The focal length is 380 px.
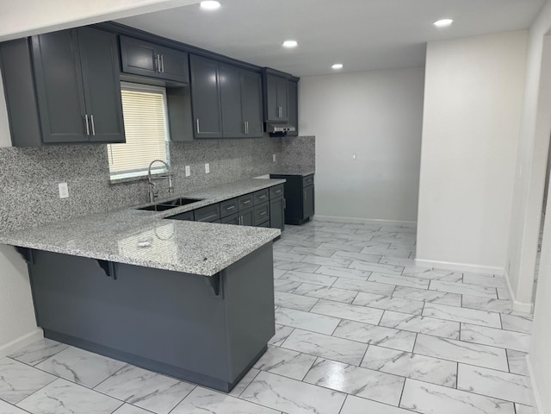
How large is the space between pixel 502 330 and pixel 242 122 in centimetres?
356

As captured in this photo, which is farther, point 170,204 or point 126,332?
point 170,204

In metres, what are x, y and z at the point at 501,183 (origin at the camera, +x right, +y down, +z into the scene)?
(2.30, -0.24, 3.86)

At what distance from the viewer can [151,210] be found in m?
3.61

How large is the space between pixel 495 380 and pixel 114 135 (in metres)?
3.16

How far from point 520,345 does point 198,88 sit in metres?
3.66

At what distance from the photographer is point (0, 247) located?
2596 mm

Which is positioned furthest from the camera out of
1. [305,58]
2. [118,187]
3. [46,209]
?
[305,58]

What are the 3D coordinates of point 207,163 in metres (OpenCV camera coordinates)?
(-0.86, -0.55, 4.80)

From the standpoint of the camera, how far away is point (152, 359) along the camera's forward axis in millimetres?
2447

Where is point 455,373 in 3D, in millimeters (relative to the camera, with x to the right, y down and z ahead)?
(1134, 1052, 2391)

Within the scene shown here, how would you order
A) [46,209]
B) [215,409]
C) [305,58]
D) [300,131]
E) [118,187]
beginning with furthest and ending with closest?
[300,131]
[305,58]
[118,187]
[46,209]
[215,409]

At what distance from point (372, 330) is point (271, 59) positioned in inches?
135

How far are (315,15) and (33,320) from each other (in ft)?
10.5

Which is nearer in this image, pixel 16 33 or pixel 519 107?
pixel 16 33

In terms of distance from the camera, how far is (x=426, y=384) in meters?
2.29

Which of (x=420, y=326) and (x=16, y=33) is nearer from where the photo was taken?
(x=16, y=33)

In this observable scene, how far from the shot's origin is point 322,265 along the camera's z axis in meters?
4.44

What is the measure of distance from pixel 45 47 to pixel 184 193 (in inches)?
81.1

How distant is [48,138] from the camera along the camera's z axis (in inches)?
99.7

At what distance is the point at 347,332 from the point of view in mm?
2928

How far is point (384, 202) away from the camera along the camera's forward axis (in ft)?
20.5

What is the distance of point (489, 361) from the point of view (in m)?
2.51
